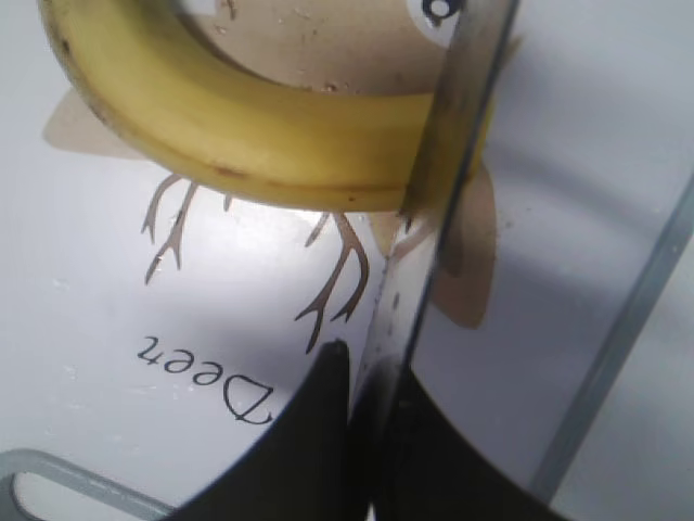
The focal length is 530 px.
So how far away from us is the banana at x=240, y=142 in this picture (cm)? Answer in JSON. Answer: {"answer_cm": 12.6}
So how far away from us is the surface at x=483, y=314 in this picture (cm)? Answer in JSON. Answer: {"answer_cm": 16.5}
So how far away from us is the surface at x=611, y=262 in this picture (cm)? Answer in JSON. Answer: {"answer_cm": 16.3}
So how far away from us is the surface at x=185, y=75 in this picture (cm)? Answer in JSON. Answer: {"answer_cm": 12.6}
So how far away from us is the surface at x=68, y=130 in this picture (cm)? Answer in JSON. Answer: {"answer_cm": 15.9}
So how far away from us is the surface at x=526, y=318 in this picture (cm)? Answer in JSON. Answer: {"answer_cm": 16.5}
